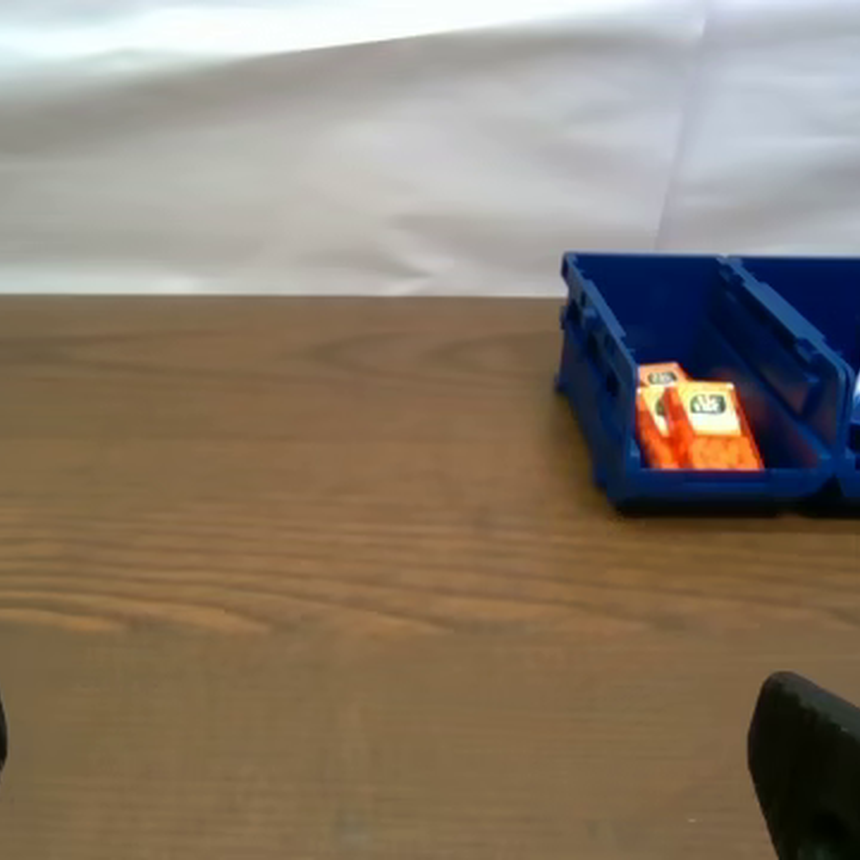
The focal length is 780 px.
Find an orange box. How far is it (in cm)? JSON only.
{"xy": [708, 428], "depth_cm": 38.3}
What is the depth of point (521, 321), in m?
0.572
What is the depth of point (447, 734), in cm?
28.0
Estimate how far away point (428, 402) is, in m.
0.476
